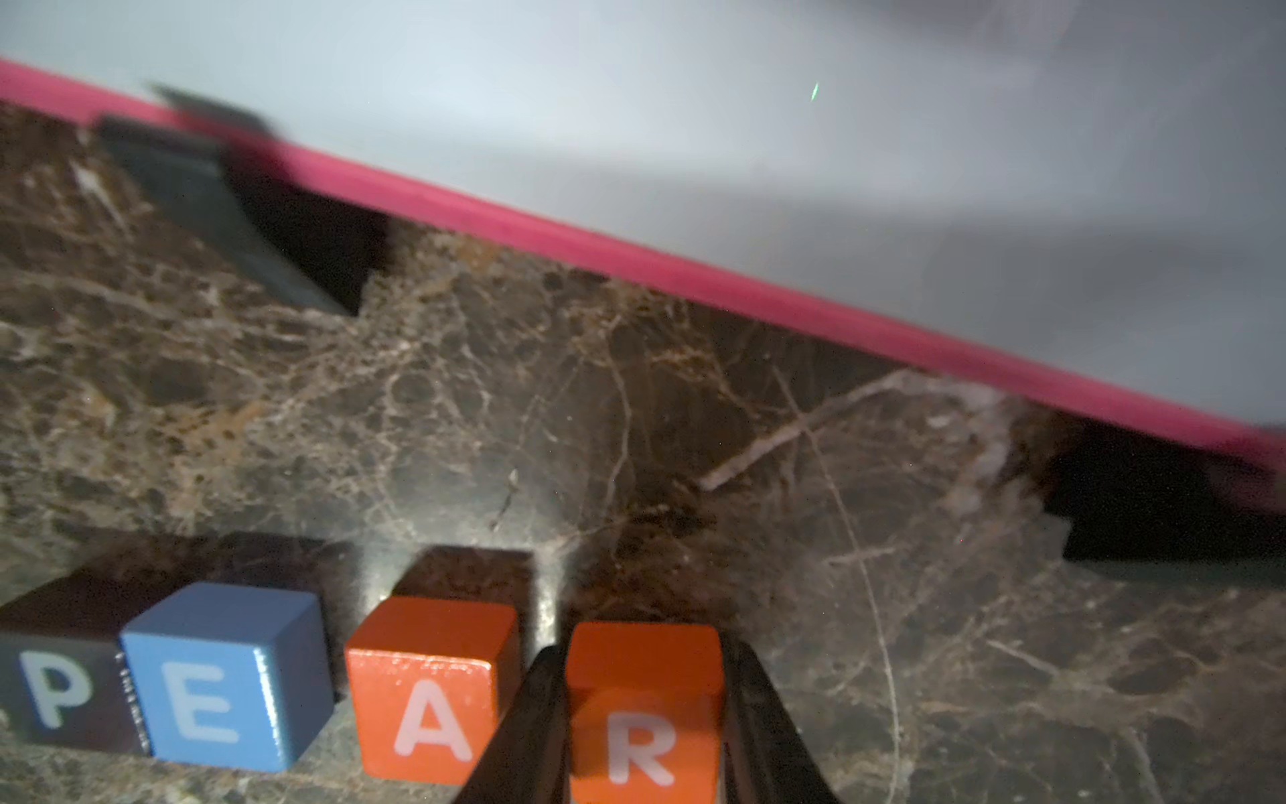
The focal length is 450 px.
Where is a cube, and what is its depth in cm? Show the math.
Location: (645, 674)
Edges: (570, 713), (722, 713)
Size in pixels = 722 - 570 = 152 px
Physical size: about 2.7 cm
Distance = focal length * physical size / size in pixels = 450 * 2.7 / 152 = 8.0 cm
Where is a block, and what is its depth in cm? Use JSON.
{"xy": [225, 651], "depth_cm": 8.7}
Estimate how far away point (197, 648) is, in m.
0.087
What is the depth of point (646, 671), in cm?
8.2
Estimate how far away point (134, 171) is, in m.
0.049
